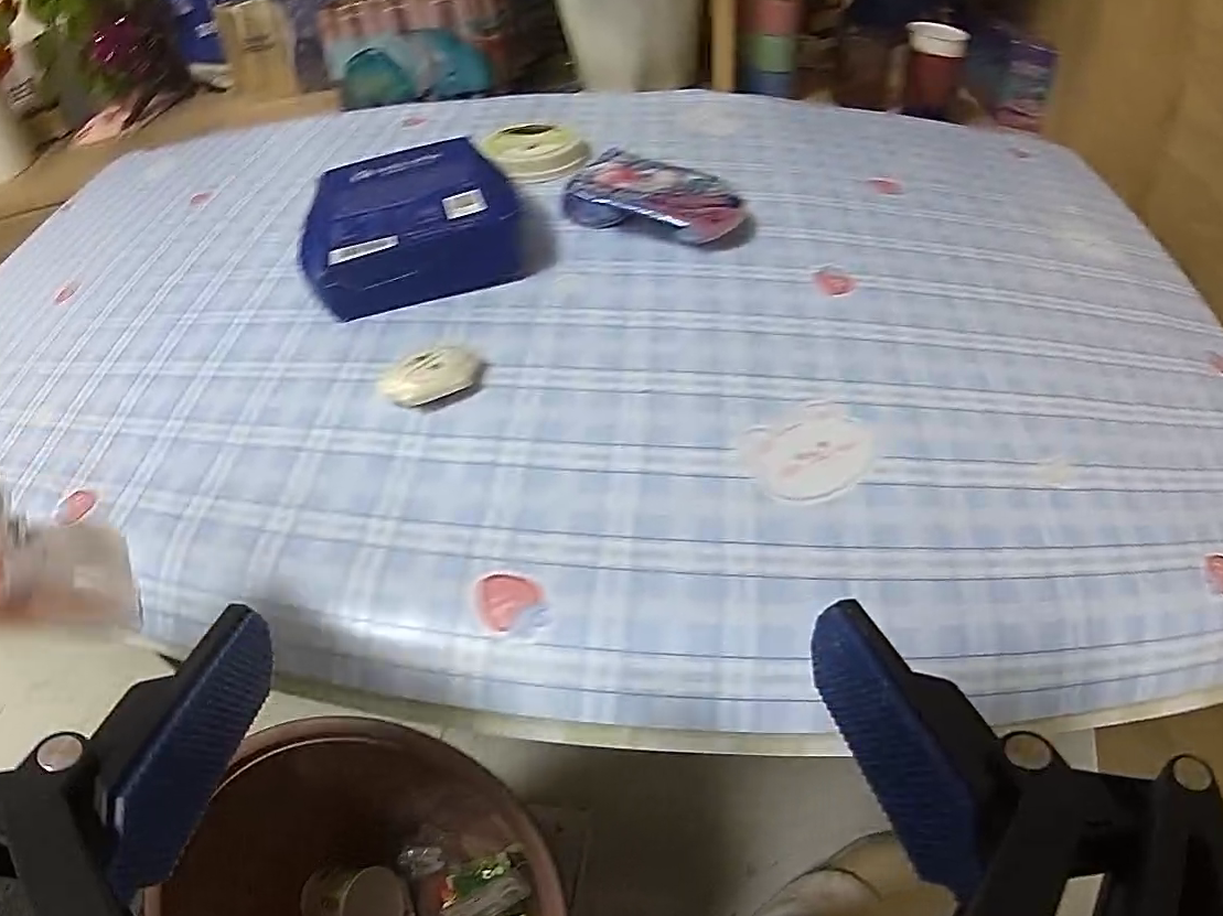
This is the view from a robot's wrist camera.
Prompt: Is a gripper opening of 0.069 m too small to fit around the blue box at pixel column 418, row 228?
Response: Yep

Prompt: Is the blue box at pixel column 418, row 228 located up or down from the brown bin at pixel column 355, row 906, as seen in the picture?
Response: Up

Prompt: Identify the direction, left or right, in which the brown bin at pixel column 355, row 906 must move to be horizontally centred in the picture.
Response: Right

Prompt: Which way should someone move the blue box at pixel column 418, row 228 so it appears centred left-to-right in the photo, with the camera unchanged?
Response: Right

